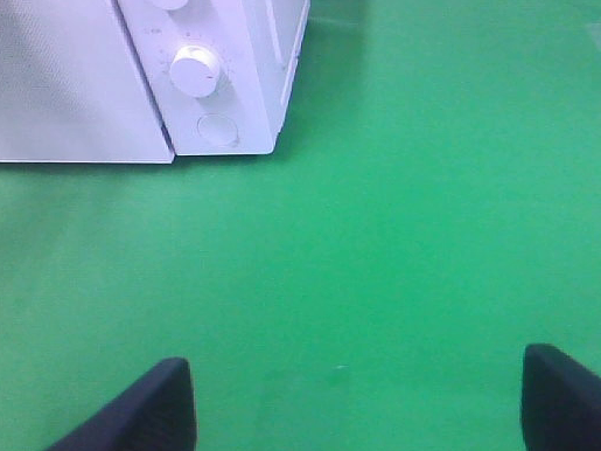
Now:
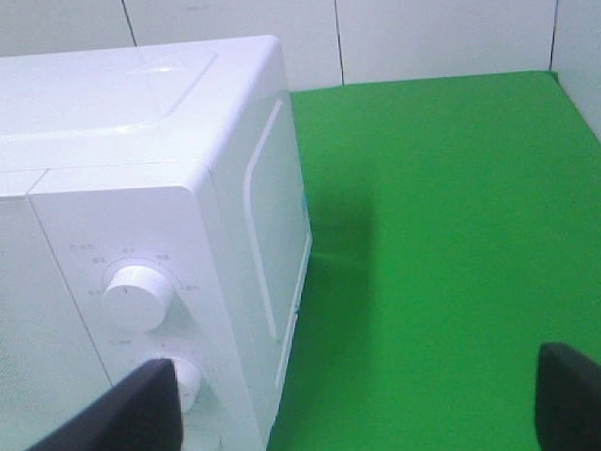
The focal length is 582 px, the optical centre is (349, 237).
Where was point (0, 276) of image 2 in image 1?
out of view
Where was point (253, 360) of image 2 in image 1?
[263, 63]
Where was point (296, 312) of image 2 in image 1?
[297, 57]
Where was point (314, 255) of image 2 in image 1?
[312, 18]
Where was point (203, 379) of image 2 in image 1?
[222, 69]
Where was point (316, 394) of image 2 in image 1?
[315, 117]
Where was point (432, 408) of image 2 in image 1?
[412, 126]
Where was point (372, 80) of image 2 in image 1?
out of view
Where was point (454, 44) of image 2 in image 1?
out of view
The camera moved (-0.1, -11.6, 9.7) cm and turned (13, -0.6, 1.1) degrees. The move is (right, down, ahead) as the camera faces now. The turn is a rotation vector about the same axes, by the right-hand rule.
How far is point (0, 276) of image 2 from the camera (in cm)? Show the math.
In image 1: out of view, so can't triangulate
Depth by eye ≈ 34.9 cm
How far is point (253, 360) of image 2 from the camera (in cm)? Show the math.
In image 1: (263, 63)
Lens distortion: small
Without the rotation = (263, 63) rotated by (-13, 0.6, -1.1) degrees = (271, 202)
Shift in y = 202 - 360 = -158 px
Pixels from centre = 202 - 237 = -35 px
Depth = (focal length × move down - pixels from centre × move ahead) / shift = (582 × (-11.6) - (-35) × 9.7) / (-158) = (-6751.2 - (-339.5)) / (-158) = -6411.7 / (-158) = 40.6 cm
